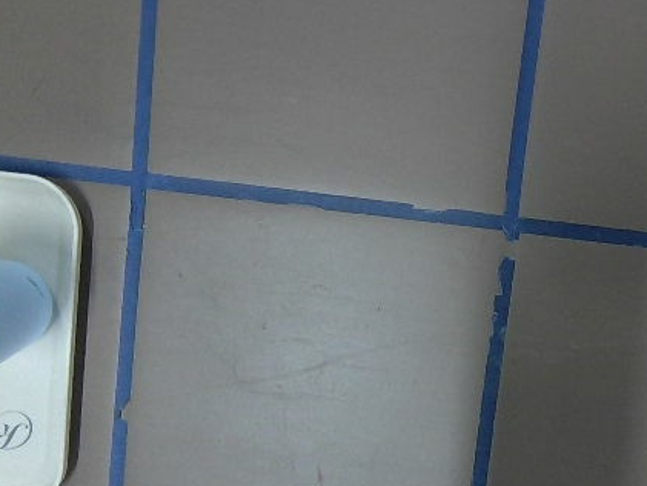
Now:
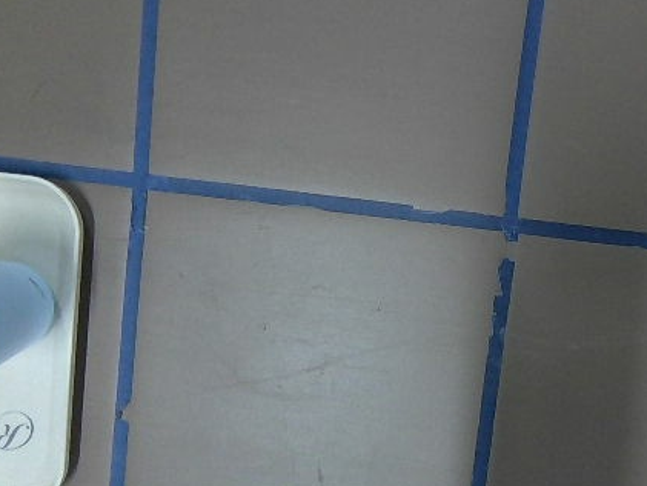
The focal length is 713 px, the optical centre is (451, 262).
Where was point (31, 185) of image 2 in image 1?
[30, 183]
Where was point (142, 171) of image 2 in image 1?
[140, 170]
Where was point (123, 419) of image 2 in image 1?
[122, 418]
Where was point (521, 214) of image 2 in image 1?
[522, 213]
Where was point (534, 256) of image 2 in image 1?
[534, 255]
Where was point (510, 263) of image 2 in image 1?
[511, 263]
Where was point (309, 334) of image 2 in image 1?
[309, 333]
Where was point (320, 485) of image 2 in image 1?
[319, 485]
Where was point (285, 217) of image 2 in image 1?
[284, 216]
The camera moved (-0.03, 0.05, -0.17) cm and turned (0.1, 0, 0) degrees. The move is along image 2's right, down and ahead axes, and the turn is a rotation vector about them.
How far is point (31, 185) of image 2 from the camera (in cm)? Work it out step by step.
Same point in image 1: (30, 183)
Lens distortion: small
With the camera's turn undone = (30, 183) rotated by (-0.1, 0, 0) degrees = (30, 184)
Shift in x = 30 − 31 = -1 px, too small to triangulate
Depth ≈ 45.9 cm
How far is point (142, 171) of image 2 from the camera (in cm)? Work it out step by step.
Same point in image 1: (140, 170)
Lens distortion: small
With the camera's turn undone = (140, 170) rotated by (-0.1, 0, 0) degrees = (140, 171)
Shift in x = 140 − 142 = -2 px, too small to triangulate
Depth ≈ 46.1 cm
